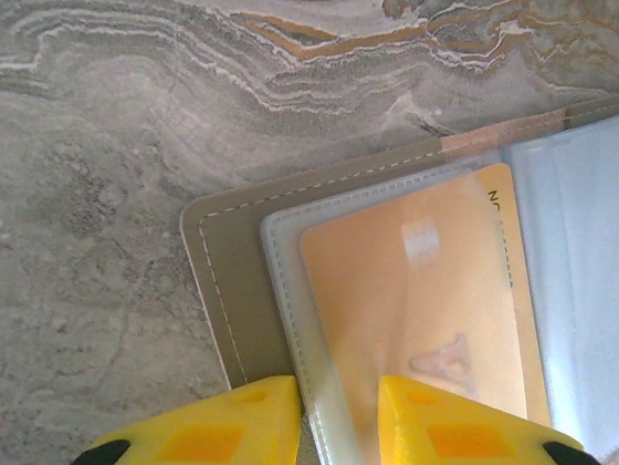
<question>What depth would a depth sensor at the camera report for the open gray folding card holder near <229, 291>?</question>
<answer>It's 0.089 m away.</answer>
<question>Checking: how far is point <176, 8> from my camera right now?</question>
<answer>It's roughly 0.081 m from the lens.</answer>
<question>I'm trying to tell which is farther from the camera, point <606, 44> or the yellow-orange rectangular credit card near <411, 313>.</question>
<answer>The farther one is point <606, 44>.</answer>
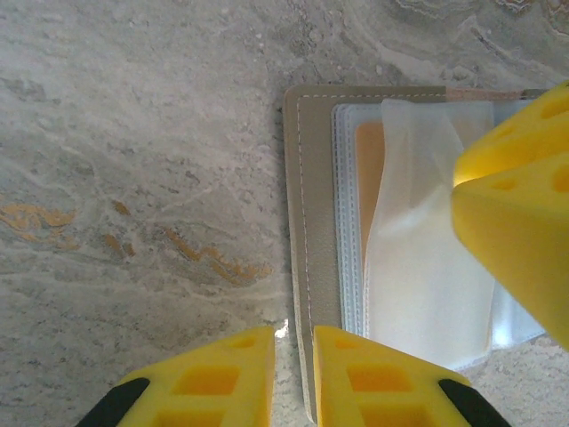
<question>What depth would a depth sensor at the camera report for the grey-beige marbled worktop near <132, 133>?</question>
<answer>It's 0.088 m away.</answer>
<question>Checking: how far is the taupe-edged card holder near <316, 221> from my camera right now?</question>
<answer>It's roughly 0.110 m from the lens.</answer>
<question>I'm trying to tell which is farther from the camera, the cloudy white sleeve near <427, 268> or the broken orange-brown vein near <197, 256>.</question>
<answer>The farther one is the cloudy white sleeve.</answer>
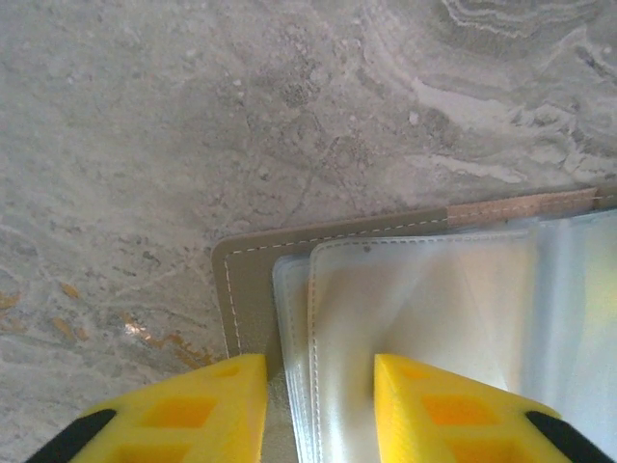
<question>What depth would a depth sensor at the camera report for point <451, 250>?</question>
<answer>It's 0.096 m away.</answer>
<question>Checking: how far is point <27, 362> from my camera right now?</question>
<answer>It's roughly 0.088 m from the lens.</answer>
<question>I'm trying to tell which is farther from the camera, point <148, 410> or the gray-tan cover near <246, 289>.</question>
<answer>The farther one is the gray-tan cover near <246, 289>.</answer>
